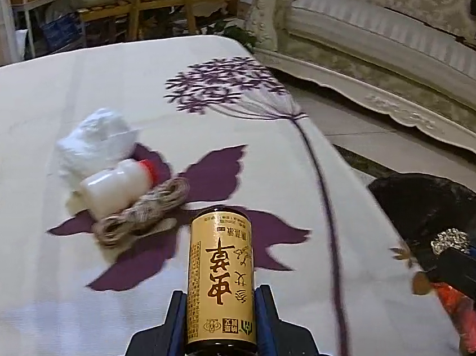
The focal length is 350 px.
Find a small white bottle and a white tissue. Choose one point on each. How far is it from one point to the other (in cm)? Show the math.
Small white bottle: at (107, 192), depth ≈ 16.7 cm
White tissue: at (104, 138), depth ≈ 18.2 cm
Offset across the image ≈ 3.2 cm
Depth offset = 18.2 − 16.7 = 1.5 cm
Total distance = √(offset across the image² + depth offset²) = √(3.2² + 1.5²) = 3.5 cm
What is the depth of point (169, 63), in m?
0.320
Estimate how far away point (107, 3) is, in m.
0.949
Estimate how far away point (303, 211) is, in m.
0.193
